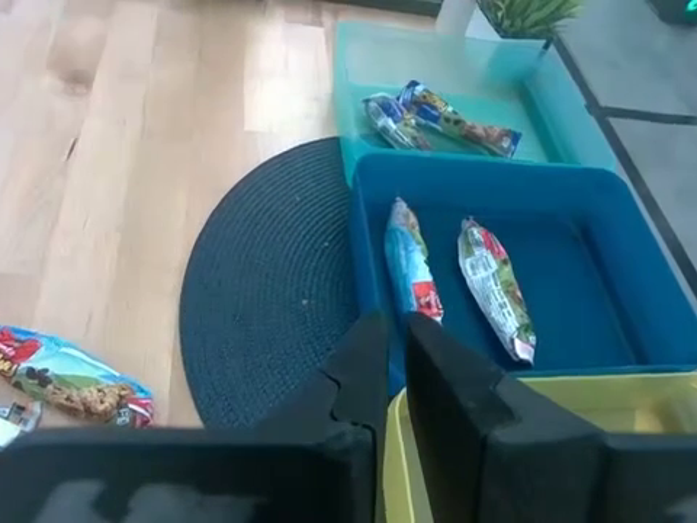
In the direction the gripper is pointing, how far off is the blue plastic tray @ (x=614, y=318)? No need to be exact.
Something like 291mm.
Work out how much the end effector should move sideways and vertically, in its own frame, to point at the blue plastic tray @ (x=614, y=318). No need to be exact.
It's 238mm to the right and 149mm down in the gripper's frame.
